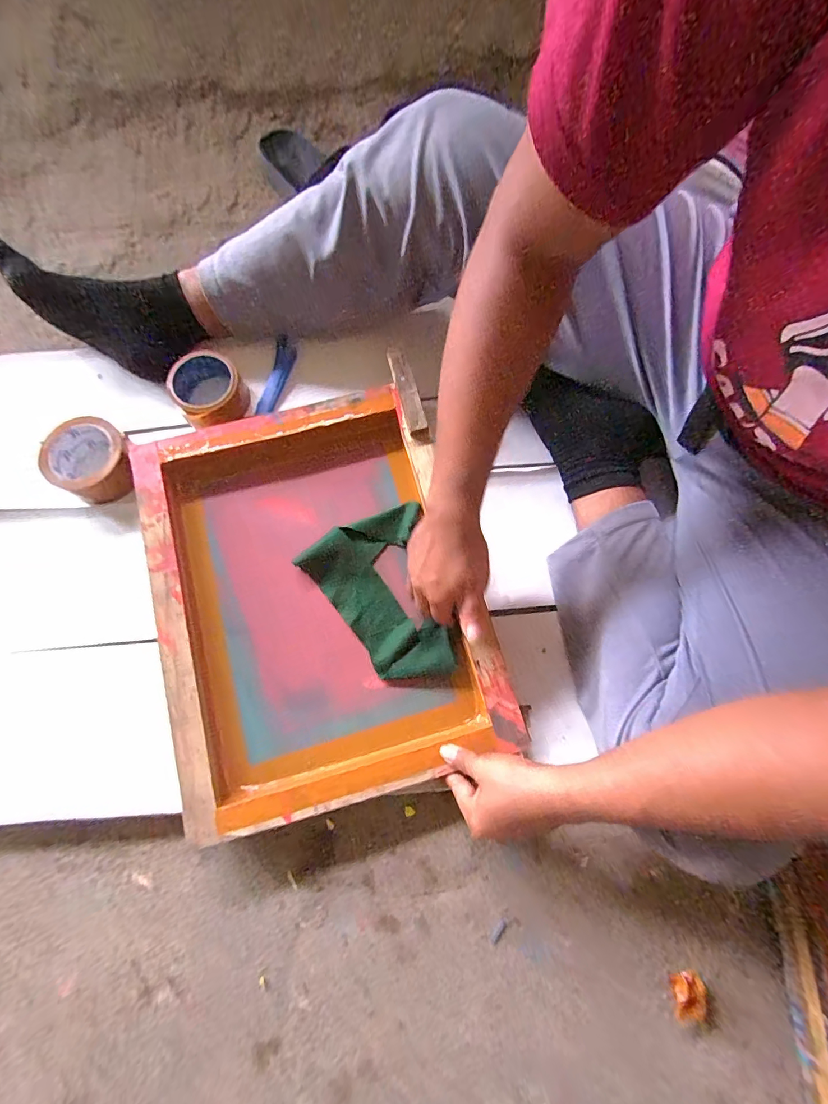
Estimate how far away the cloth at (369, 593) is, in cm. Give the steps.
Edges: (355, 522), (399, 683)
True span ≈ 20.5 cm
Span in pixels = √((399 − 355)² + (683 − 522)²) = 167 px
Focal length ≈ 430 px
Depth = focal length × true span ÷ span in pixels = 430 × 20.5 ÷ 167 = 52.8 cm
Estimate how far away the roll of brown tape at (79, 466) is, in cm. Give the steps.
Edges: (37, 460), (129, 460)
True span ≈ 11.7 cm
Span in pixels = 129 − 37 = 92 px
Depth = focal length × true span ÷ span in pixels = 430 × 11.7 ÷ 92 = 54.7 cm
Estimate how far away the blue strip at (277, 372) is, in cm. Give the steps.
Edges: (289, 340), (264, 415)
True span ≈ 11.3 cm
Span in pixels = √((289 − 264)² + (415 − 340)²) = 79 px
Depth = focal length × true span ÷ span in pixels = 430 × 11.3 ÷ 79 = 61.5 cm
